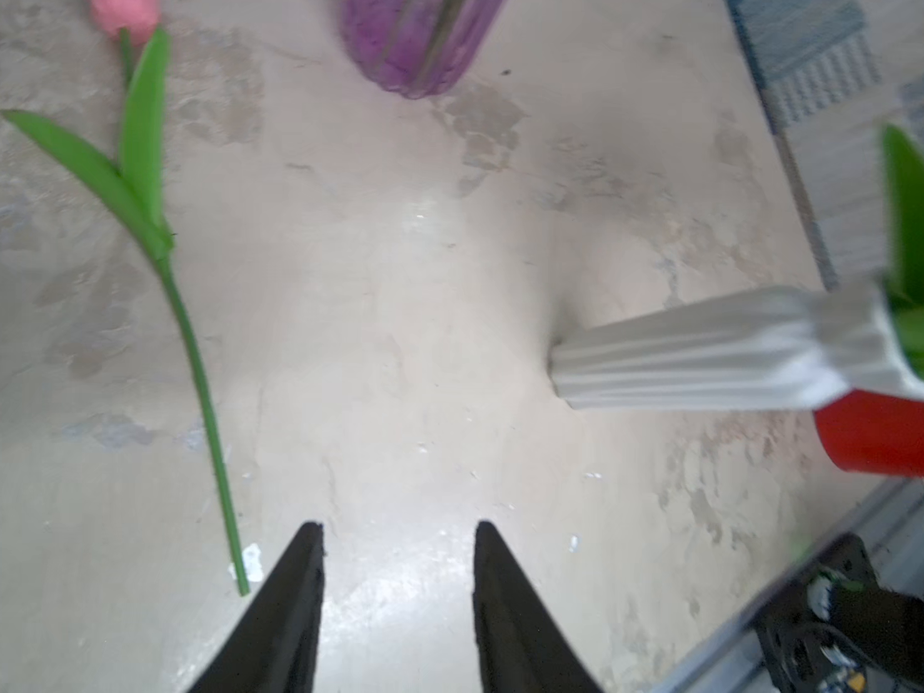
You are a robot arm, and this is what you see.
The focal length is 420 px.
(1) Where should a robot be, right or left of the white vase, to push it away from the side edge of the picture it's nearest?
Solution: right
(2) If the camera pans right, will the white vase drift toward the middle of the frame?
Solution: yes
